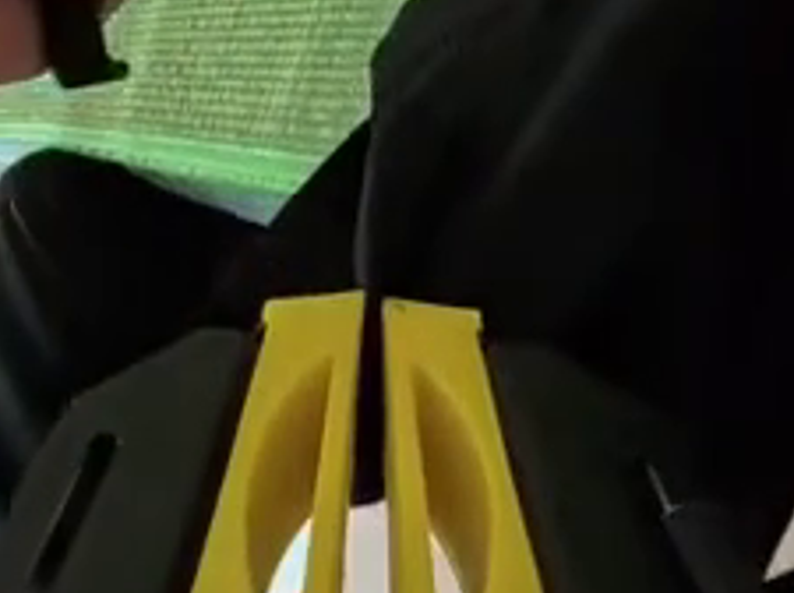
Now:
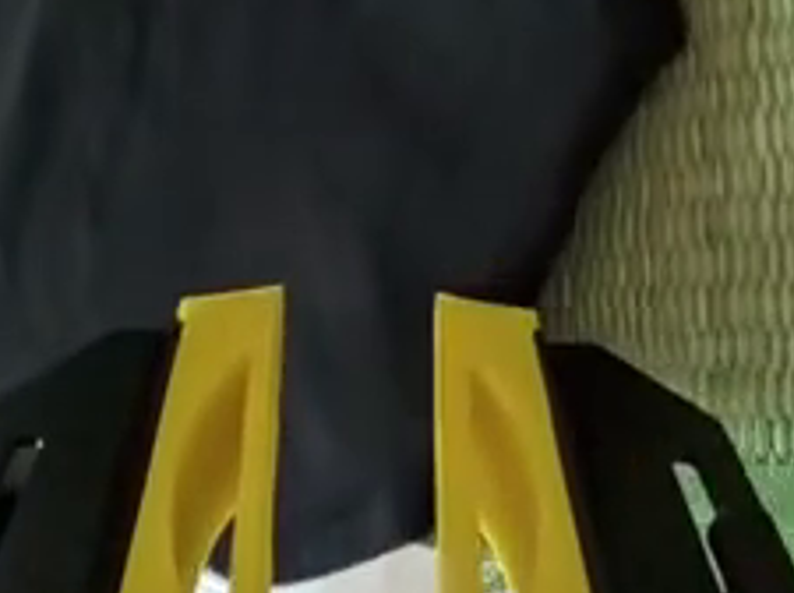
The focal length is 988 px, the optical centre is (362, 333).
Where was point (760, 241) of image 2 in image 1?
out of view
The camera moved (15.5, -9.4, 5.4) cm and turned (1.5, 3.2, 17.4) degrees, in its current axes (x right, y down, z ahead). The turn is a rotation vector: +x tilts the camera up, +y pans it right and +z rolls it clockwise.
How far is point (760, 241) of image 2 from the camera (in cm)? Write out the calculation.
Same point in image 1: out of view, so can't triangulate
Depth by eye: about 17.9 cm
